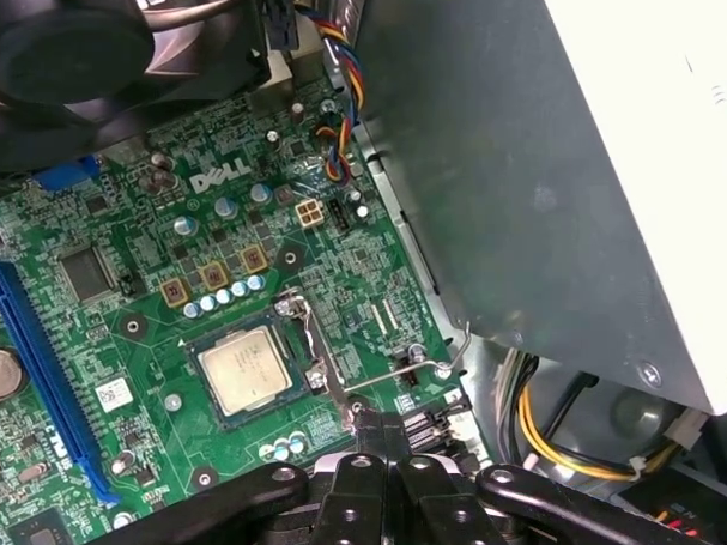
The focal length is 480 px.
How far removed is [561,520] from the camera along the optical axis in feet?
0.30

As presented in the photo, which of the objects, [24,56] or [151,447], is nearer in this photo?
[24,56]

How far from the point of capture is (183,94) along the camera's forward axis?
0.16 m

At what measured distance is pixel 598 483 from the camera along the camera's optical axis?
23.7 cm

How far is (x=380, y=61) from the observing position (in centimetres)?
17.2

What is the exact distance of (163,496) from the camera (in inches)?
8.15

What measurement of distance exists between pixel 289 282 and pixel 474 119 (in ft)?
0.39

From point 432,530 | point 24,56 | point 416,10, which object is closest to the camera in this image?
point 432,530

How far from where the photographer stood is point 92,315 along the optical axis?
0.20 metres

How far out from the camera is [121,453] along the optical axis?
0.20 metres

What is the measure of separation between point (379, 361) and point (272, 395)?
0.05 meters

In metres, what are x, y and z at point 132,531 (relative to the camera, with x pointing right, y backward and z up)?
(-0.041, -0.083, -0.046)

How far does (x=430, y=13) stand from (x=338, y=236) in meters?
0.11

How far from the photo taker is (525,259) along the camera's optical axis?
12.9 centimetres

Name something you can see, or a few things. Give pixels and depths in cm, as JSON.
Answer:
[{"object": "grey power supply box", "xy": [504, 177], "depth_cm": 12.1}]

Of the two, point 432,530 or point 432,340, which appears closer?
point 432,530

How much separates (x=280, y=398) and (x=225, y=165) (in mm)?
106

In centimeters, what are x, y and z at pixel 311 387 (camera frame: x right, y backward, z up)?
(-2.3, -21.4, -5.2)
